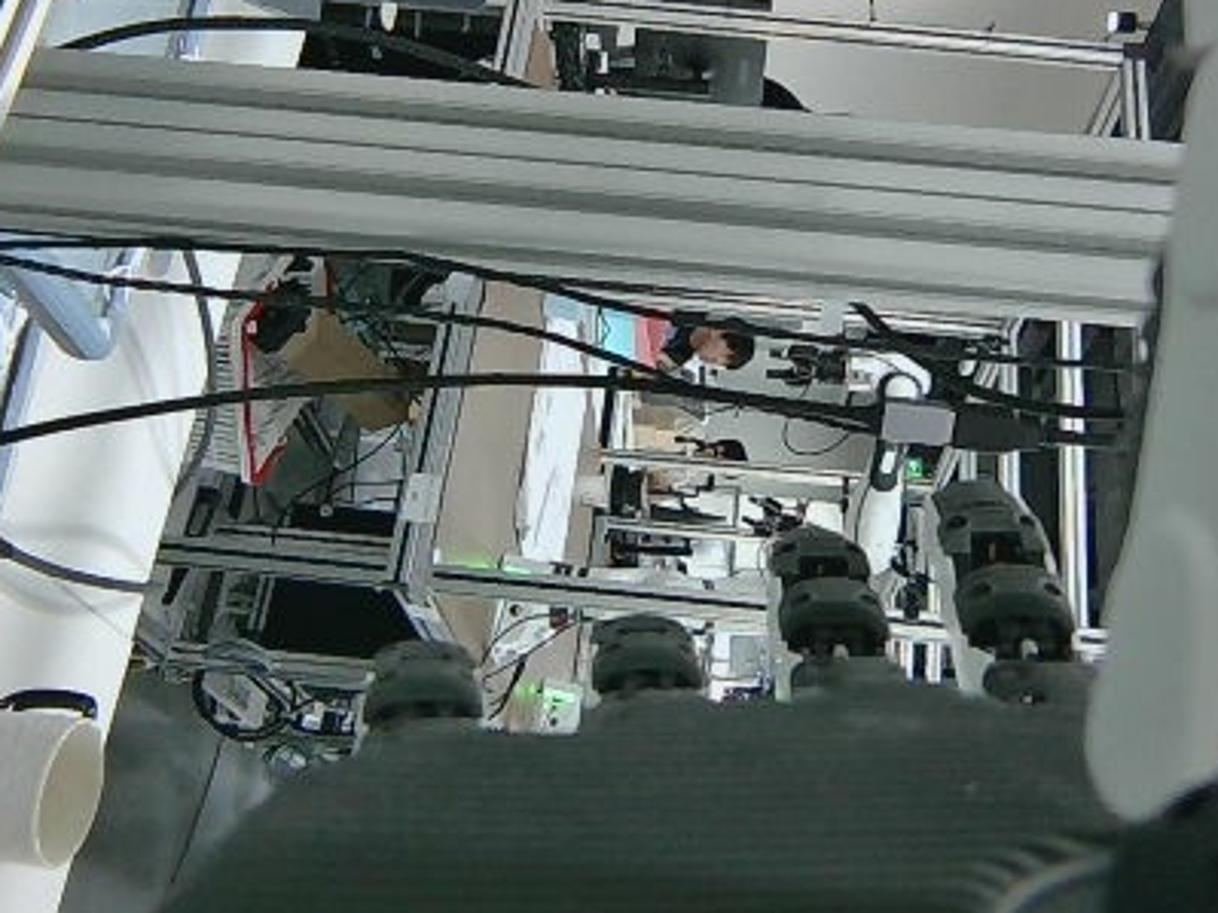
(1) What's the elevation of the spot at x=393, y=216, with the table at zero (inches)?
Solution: Roughly 2.5 inches.
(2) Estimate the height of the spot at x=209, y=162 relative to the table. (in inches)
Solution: Roughly 0.0 inches.
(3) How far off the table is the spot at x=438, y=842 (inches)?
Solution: Roughly 6.7 inches.
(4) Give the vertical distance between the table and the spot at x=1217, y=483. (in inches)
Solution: Roughly 8.2 inches.
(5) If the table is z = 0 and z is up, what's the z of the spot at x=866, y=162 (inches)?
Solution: Roughly 8.8 inches.
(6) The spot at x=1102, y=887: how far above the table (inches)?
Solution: Roughly 8.1 inches.
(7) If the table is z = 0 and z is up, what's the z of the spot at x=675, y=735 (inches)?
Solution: Roughly 7.2 inches.
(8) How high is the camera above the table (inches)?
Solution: Roughly 7.3 inches.
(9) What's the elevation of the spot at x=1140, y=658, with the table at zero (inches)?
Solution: Roughly 8.1 inches.
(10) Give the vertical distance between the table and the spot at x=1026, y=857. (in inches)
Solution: Roughly 8.0 inches.
